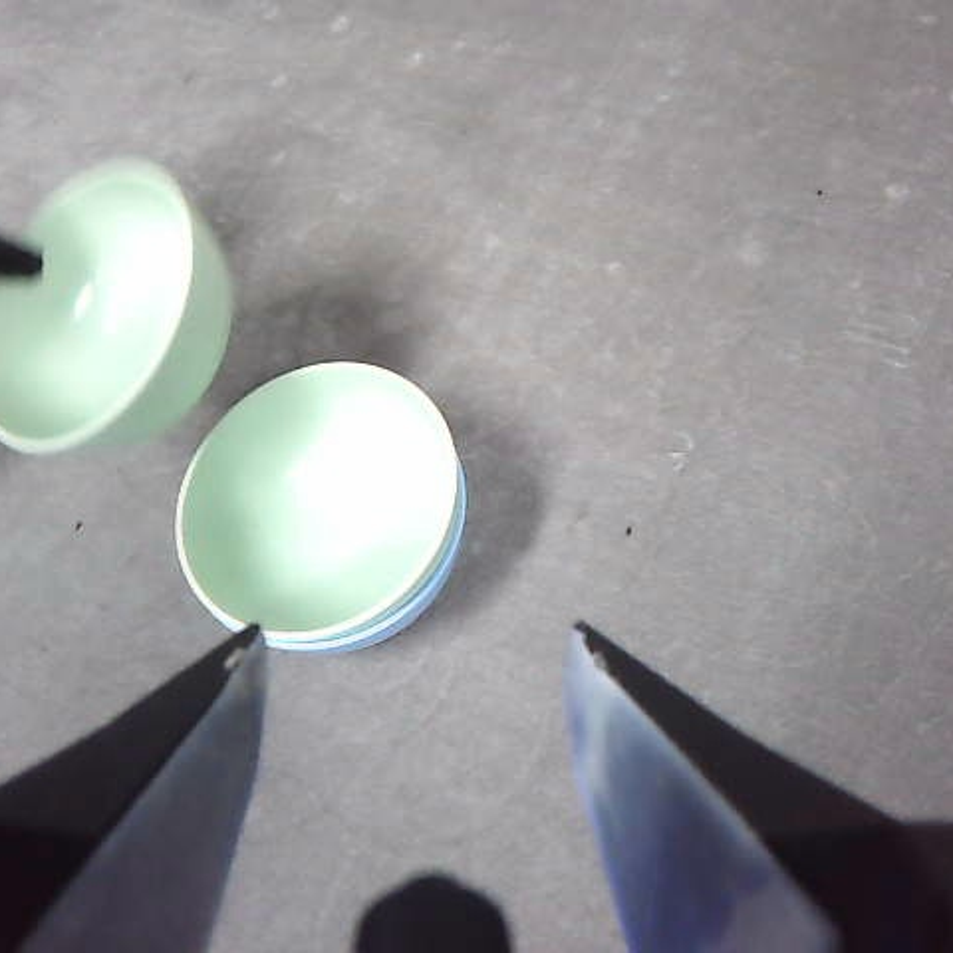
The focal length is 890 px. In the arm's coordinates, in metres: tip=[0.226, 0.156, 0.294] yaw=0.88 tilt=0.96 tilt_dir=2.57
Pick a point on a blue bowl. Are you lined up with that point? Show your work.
Blue bowl: at (439, 562)
Where the gripper would land if lowered straight down: (523, 909)
Error right in the picture ≈ -0.026 m
Error up in the picture ≈ 0.130 m
Picture right, in the arm's axes = (cos(yaw), sin(yaw)) = (cos(0.88), sin(0.88)) = (0.637, 0.771)
Picture up, in the arm's axes = (-sin(yaw), cos(yaw)) = (-0.771, 0.637)
Move = error right · picture right + error up · picture up = -0.026 · (0.637, 0.771) + 0.130 · (-0.771, 0.637) = (-0.117, 0.063) m
Goal = tip + move = (0.226, 0.156) + (-0.117, 0.063) = (0.109, 0.219) m
Length of the move = √((-0.117)² + 0.063²) = 0.133 m
Lined up (within 0.02 m)? 0.133 ≥ 0.02, so no
